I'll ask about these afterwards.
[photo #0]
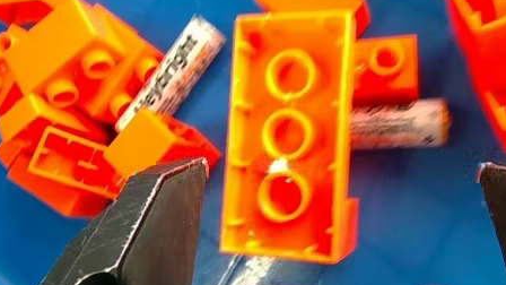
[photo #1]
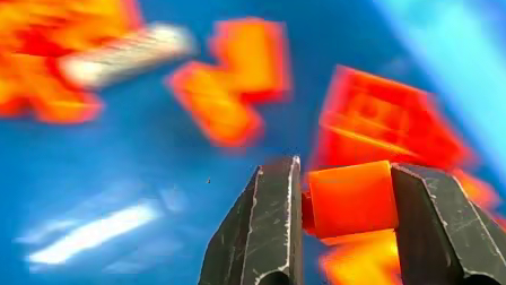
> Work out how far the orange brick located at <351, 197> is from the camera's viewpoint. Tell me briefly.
The orange brick located at <351, 197> appears at a camera distance of 4.1 in.
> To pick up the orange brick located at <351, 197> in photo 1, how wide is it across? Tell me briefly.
The orange brick located at <351, 197> in photo 1 is roughly 0.8 in across.
